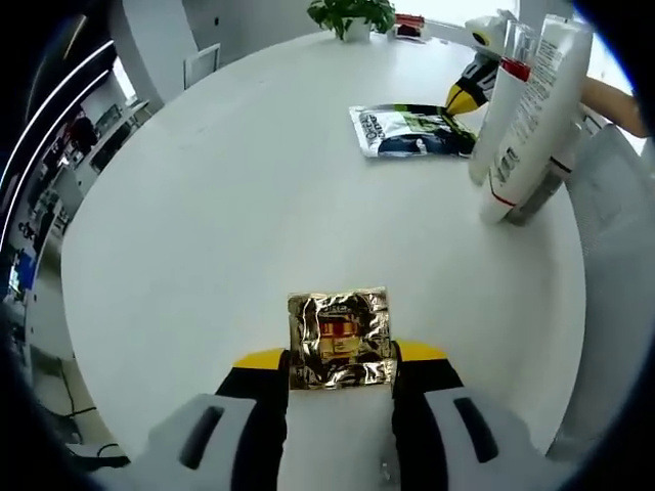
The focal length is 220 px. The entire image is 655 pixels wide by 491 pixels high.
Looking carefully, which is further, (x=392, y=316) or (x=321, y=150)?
(x=321, y=150)

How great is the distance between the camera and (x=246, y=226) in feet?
0.576

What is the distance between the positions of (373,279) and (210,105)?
0.502 m

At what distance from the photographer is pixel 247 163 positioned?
218 mm

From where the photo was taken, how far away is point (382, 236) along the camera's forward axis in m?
0.158

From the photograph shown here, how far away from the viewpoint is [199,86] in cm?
52.7

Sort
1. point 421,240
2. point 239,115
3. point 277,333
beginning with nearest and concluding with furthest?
point 277,333
point 421,240
point 239,115

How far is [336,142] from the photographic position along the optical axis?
216 mm

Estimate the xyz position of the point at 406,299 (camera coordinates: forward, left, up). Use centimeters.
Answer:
(13.4, -4.9, -3.6)

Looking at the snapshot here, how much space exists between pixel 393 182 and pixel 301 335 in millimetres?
145

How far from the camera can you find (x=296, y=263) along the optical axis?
155mm

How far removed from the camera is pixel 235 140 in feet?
0.814

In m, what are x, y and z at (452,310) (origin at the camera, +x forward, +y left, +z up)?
(0.126, -0.082, -0.044)

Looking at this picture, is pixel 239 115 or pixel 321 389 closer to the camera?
pixel 321 389

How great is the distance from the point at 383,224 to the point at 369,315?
0.238ft

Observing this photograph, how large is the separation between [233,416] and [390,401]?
9.7 cm

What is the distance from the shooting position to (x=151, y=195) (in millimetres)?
226

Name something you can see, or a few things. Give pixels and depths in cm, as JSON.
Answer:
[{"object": "round white counter", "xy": [205, 236], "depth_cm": 17.6}, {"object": "crinkled gold foil sachet", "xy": [339, 338], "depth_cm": 11.5}]
